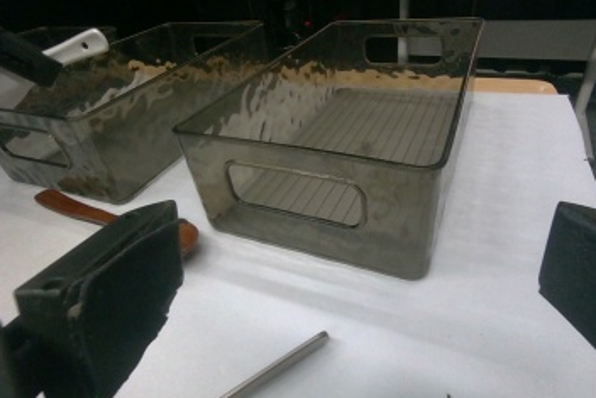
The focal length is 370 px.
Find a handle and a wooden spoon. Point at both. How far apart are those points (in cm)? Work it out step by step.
Handle: pixel (87, 44), depth ≈ 29.5 cm
Wooden spoon: pixel (49, 199), depth ≈ 29.3 cm
Gap in the image plane ≈ 12.8 cm
Depth gap = 29.5 - 29.3 = 0.2 cm
Straight-line distance = sqrt(gap in the image plane^2 + depth gap^2) = sqrt(12.8^2 + 0.2^2) = 12.8 cm
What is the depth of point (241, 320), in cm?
19.5
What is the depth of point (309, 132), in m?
0.352
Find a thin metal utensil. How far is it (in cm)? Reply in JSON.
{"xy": [300, 353], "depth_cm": 16.7}
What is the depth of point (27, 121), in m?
0.264
